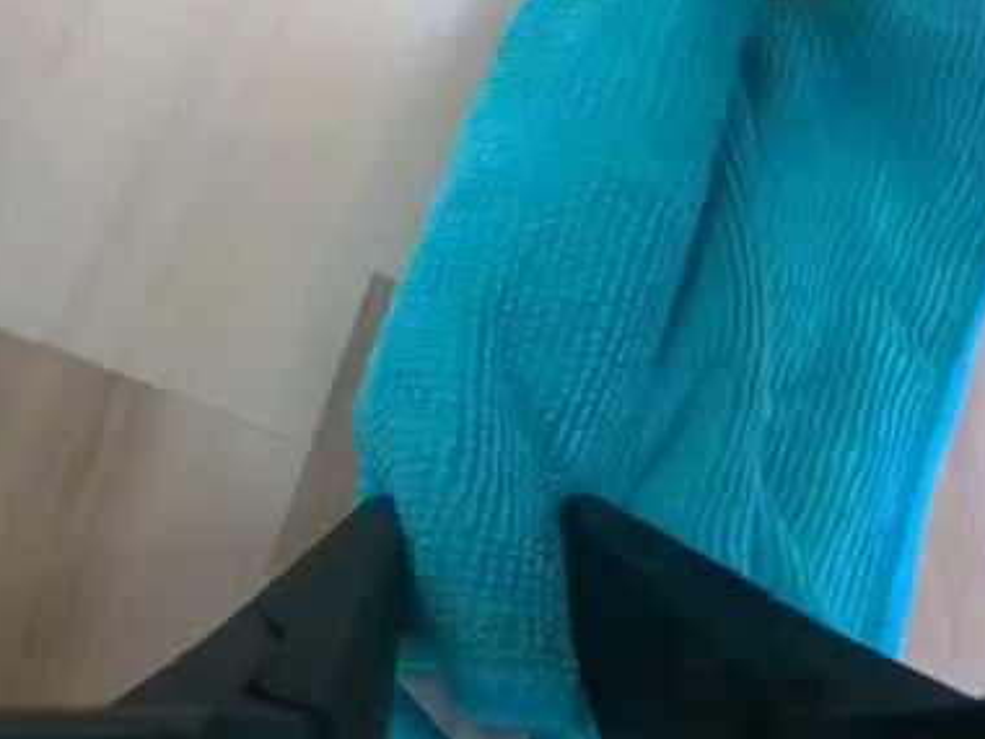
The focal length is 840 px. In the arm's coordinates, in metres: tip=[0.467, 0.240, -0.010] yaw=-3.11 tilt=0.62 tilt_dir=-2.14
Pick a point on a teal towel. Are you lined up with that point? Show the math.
Teal towel: pixel (470, 496)
Where the gripper would land if it went straight down: (477, 525)
Offset right in the picture: about -0.008 m
Offset up in the picture: about 0.003 m
Picture right, in the arm's axes = (cos(yaw), sin(yaw)) = (cos(-3.11), sin(-3.11)) = (-1.000, -0.032)
Picture up, in the arm's axes = (-sin(yaw), cos(yaw)) = (0.032, -1.000)
Move = offset right * picture right + offset up * picture up = -0.008 * (-1.000, -0.032) + 0.003 * (0.032, -1.000) = (0.008, -0.003) m
Target = tip + move = (0.467, 0.240) + (0.008, -0.003) = (0.475, 0.237) m
Distance to move = sqrt(0.008^2 + (-0.003)^2) = 0.009 m
Lined up (within 0.02 m)? 0.009 < 0.02, so yes
